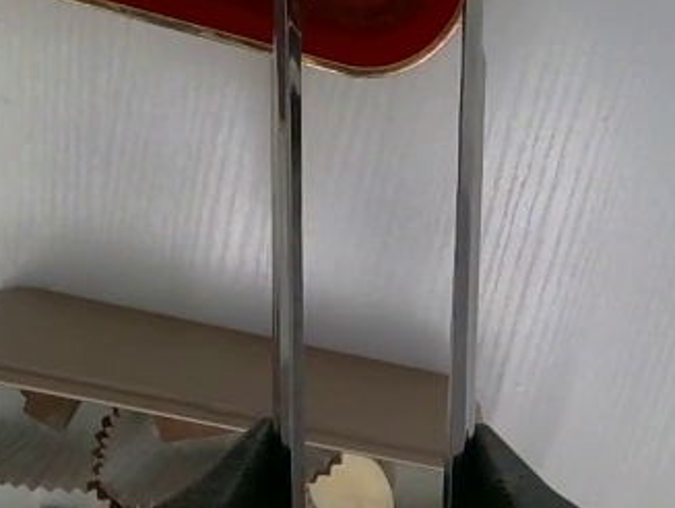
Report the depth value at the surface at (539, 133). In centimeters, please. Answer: 26.0 centimeters
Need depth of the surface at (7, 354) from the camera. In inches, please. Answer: 9.1 inches
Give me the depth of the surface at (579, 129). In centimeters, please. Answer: 25.9 centimeters
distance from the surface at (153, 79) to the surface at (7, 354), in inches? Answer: 3.6 inches
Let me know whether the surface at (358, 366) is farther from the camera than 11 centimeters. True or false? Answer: True
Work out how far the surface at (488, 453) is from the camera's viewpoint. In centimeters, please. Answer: 12.3 centimeters
